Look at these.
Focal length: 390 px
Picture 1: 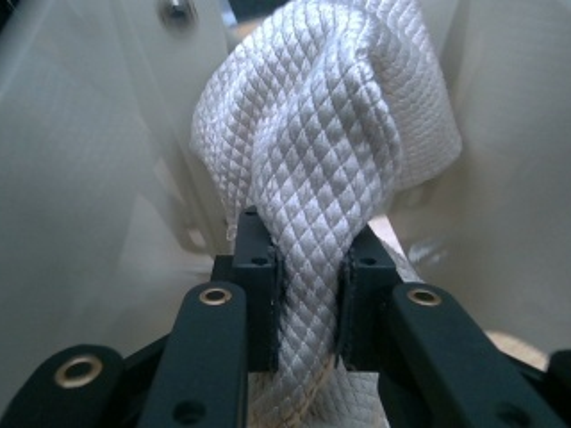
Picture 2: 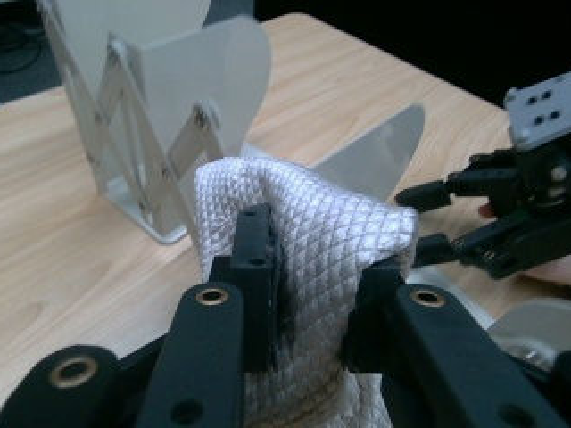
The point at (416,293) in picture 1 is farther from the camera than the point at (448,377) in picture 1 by 0.8 inches.
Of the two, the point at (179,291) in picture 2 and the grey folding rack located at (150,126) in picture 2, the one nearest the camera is the grey folding rack located at (150,126) in picture 2.
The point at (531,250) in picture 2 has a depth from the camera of 9.6 inches.
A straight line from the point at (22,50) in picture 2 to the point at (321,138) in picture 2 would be 68.8 inches long.
